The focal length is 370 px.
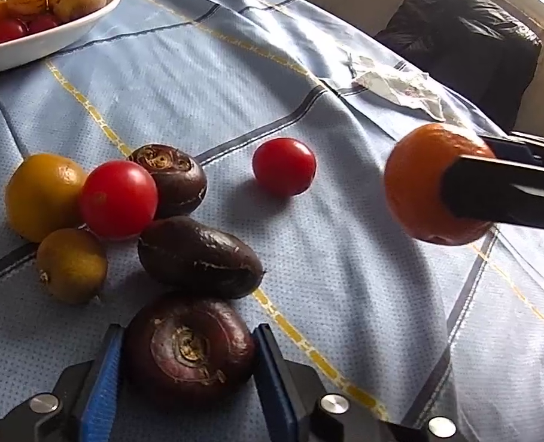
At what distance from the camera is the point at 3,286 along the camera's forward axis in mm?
117

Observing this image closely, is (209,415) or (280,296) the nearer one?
(209,415)

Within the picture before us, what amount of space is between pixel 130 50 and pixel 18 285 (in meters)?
0.22

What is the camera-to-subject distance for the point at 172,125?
212mm

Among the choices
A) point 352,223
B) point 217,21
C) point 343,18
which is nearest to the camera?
point 352,223

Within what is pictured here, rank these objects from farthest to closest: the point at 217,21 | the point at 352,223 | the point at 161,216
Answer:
the point at 217,21, the point at 352,223, the point at 161,216

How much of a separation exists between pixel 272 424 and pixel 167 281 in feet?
0.20

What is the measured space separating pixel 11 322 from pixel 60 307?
21mm

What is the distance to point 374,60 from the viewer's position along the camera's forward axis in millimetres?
370

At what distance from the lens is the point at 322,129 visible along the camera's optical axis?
0.25m

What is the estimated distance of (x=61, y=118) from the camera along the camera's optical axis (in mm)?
186

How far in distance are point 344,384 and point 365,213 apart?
0.10 m

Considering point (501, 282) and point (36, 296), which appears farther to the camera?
point (501, 282)

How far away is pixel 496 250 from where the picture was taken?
230mm

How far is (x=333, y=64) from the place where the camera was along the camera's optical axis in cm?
33.7

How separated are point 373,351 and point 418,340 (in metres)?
0.02

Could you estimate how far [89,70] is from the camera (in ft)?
0.74

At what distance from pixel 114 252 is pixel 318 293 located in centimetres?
9.0

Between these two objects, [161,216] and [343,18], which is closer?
[161,216]

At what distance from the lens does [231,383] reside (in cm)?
10.6

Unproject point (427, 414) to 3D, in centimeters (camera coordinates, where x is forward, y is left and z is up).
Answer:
(11.9, -6.4, -7.1)

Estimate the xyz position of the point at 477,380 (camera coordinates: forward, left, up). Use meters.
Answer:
(0.143, -0.102, -0.071)

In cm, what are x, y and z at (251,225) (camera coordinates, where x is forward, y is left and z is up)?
(17.7, 1.0, -0.2)
